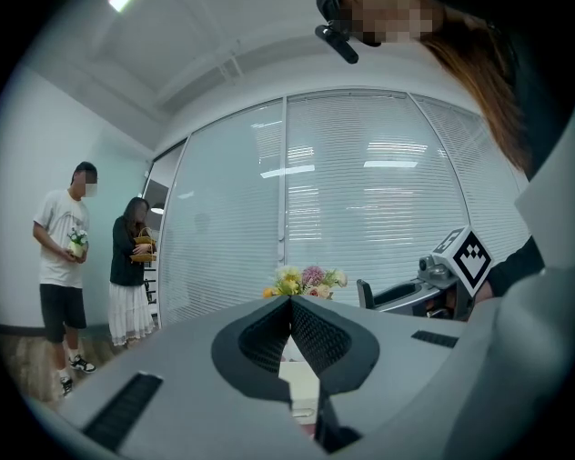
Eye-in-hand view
**Question:** I'd like the distance from the camera to the spot at pixel (x=268, y=132). No need to be exact. Say it as you would aloud.
**Answer:** eight hundred forty-two millimetres

**Question:** What distance is the spot at pixel (x=340, y=274) from the camera at? No need to be exact. Say it as you would aloud.
**Answer:** three hundred ninety millimetres

**Question:** distance from camera to the spot at pixel (x=400, y=258)? No need to be exact. Say it as you would aloud.
**Answer:** five hundred eight millimetres

**Question:** What's the additional depth of the spot at pixel (x=228, y=121) compared with the spot at pixel (x=317, y=104)? No need to be exact. Say it as you would aloud.
**Answer:** two hundred fourteen millimetres

**Question:** Depth reading at the spot at pixel (x=317, y=165)? No need to be exact. Say it as you would aloud.
**Answer:** six hundred ninety-four millimetres

